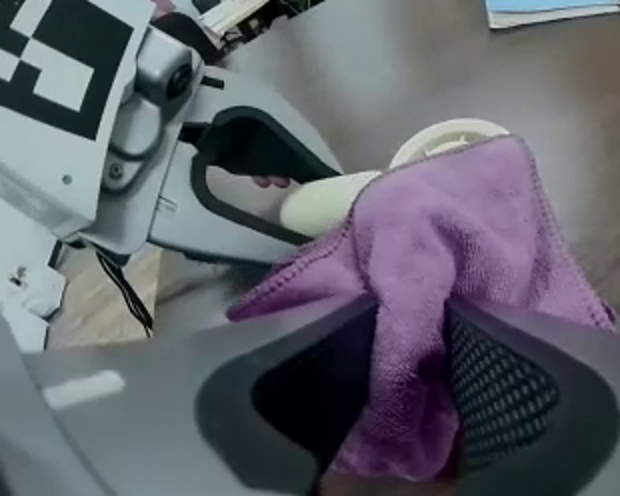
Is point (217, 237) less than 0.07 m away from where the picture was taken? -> Nope
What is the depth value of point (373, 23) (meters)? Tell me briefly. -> Maybe 0.368 m.
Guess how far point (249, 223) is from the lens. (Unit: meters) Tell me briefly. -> It's 0.165 m away.
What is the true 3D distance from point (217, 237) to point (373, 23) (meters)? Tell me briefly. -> Somewhere around 0.413 m.
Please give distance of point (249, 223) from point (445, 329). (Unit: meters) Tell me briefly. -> Best guess: 0.107 m.
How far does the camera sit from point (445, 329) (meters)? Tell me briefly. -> It's 0.106 m away.
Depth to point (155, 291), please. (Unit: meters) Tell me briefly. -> 0.283 m or so.
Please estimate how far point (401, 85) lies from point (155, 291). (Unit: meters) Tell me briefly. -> They're about 0.294 m apart.
